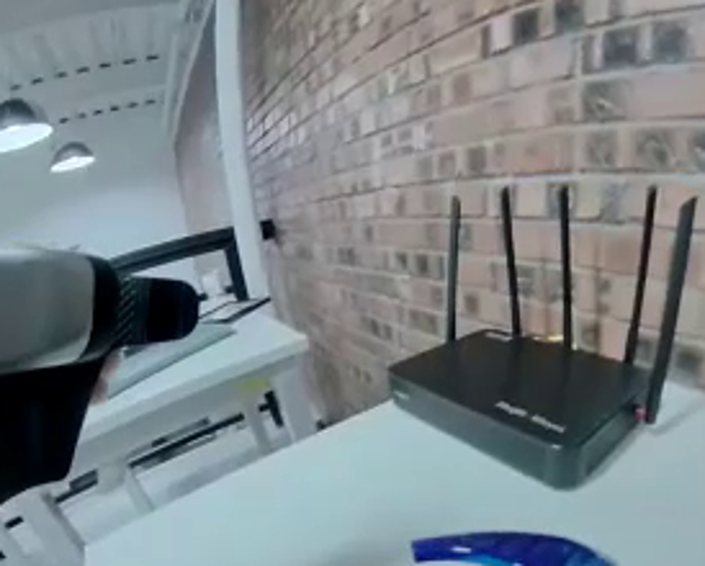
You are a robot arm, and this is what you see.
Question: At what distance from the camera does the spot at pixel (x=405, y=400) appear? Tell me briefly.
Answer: About 40.0 cm from the camera.

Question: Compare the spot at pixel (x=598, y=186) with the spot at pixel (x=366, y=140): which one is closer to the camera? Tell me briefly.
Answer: The spot at pixel (x=598, y=186) is closer.

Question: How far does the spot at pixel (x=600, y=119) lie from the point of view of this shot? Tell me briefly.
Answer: The camera is 39.6 cm from the spot at pixel (x=600, y=119).

